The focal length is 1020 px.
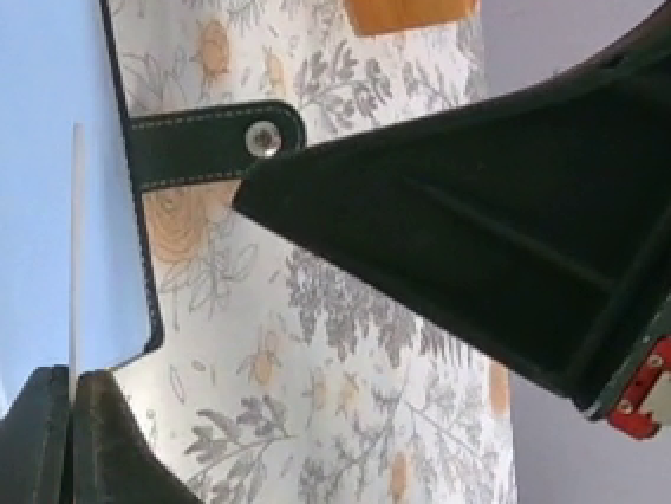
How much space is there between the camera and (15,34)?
21.6 cm

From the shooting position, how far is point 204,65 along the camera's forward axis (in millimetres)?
324

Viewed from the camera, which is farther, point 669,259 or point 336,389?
point 336,389

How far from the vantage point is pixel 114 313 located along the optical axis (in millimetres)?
247

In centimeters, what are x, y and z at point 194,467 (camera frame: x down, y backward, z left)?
(6.4, -30.3, 4.2)

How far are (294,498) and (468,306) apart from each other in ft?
0.53

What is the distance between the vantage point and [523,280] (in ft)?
0.76

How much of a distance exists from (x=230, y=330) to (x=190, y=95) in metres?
0.08

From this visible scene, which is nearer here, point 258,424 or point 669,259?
point 669,259

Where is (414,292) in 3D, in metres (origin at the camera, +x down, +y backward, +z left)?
(0.009, -0.229, -0.016)

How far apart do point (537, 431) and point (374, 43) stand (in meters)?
0.34

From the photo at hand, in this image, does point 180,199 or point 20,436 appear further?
point 180,199

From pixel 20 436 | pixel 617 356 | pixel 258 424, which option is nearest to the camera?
pixel 20 436

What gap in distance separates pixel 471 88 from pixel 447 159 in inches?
15.62

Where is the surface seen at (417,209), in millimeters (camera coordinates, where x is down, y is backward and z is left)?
(-9, -230, -16)

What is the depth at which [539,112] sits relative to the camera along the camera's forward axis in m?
0.23

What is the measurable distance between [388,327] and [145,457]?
361mm

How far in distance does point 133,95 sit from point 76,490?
0.20m

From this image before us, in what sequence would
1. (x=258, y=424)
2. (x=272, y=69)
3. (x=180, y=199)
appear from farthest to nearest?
(x=272, y=69) → (x=258, y=424) → (x=180, y=199)

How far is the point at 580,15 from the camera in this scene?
2.191 feet

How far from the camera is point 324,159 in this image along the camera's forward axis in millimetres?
228

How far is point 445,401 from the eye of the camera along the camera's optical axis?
530 mm

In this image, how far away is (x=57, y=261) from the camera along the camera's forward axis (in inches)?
9.01
